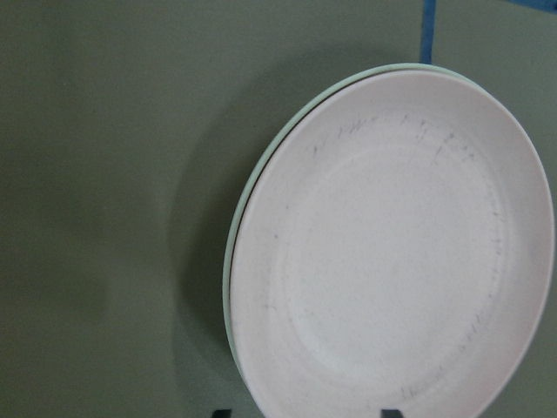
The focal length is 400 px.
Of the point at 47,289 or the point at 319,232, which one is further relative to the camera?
the point at 319,232

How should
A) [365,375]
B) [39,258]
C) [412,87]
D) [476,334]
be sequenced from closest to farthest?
[39,258], [412,87], [365,375], [476,334]

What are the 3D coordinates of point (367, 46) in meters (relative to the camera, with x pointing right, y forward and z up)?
(0.051, 0.233, 0.095)

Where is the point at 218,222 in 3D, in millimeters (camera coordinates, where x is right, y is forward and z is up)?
(-31, 211, -6)

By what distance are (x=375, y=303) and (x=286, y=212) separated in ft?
0.284

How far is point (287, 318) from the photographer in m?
0.220

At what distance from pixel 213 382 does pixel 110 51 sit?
0.175 metres

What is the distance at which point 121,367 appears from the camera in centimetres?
20.1

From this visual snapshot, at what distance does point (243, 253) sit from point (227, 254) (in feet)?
0.090

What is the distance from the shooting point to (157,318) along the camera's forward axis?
20.5cm

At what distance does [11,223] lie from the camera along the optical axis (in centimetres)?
17.3

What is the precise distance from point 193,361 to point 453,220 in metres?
0.181

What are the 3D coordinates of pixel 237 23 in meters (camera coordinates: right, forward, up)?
(-0.021, 0.201, 0.094)

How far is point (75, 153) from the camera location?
0.180 meters

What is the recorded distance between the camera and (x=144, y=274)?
19.9 cm

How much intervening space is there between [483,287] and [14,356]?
0.902 ft

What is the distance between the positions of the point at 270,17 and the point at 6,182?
14.6 cm

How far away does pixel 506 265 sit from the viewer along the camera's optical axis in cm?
27.4

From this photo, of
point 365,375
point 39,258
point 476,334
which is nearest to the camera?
point 39,258

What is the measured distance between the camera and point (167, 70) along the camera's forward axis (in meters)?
0.191

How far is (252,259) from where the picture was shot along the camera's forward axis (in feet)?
0.648

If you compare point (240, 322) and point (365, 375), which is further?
point (365, 375)
